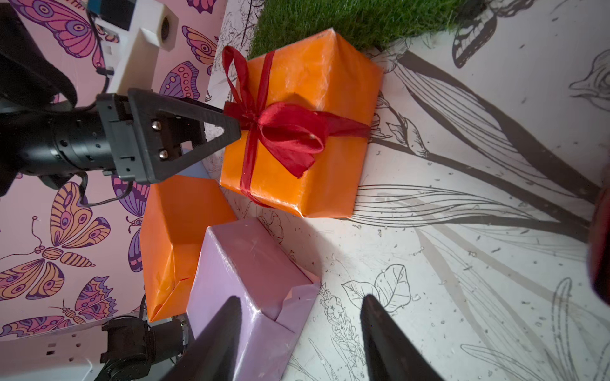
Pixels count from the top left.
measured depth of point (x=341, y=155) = 180 mm
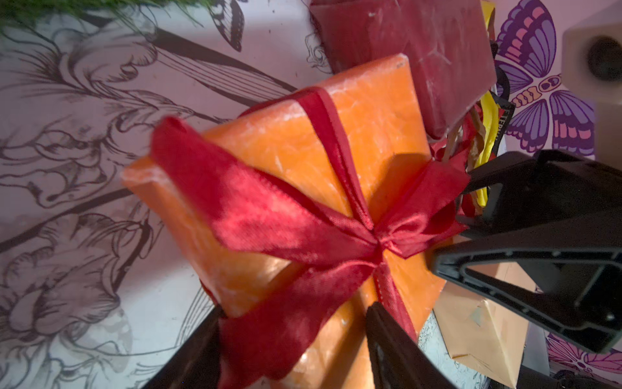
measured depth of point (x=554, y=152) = 148 mm
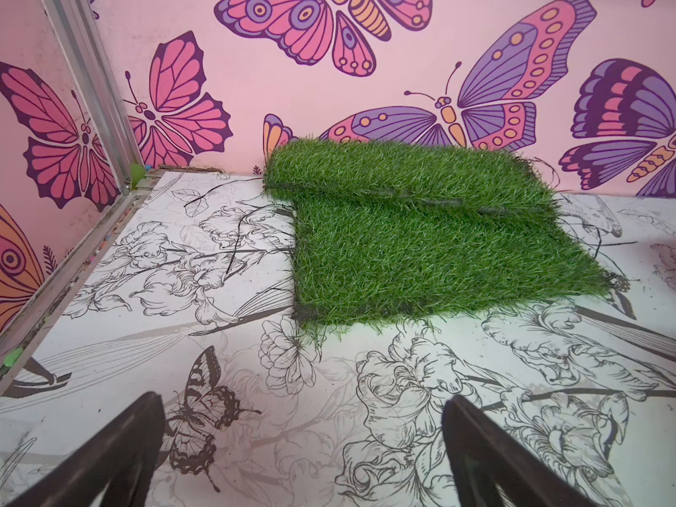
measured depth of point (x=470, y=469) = 88 mm
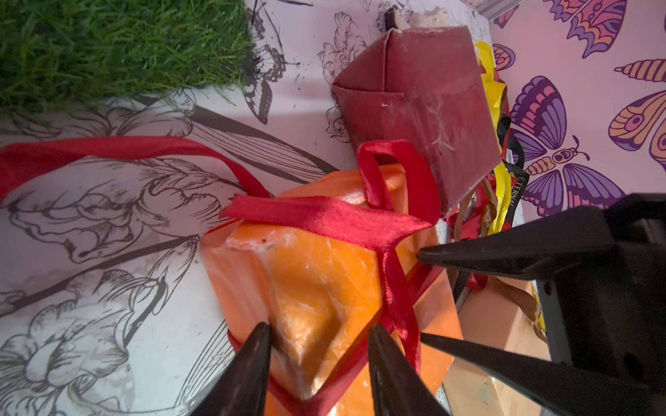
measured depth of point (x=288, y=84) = 196 mm
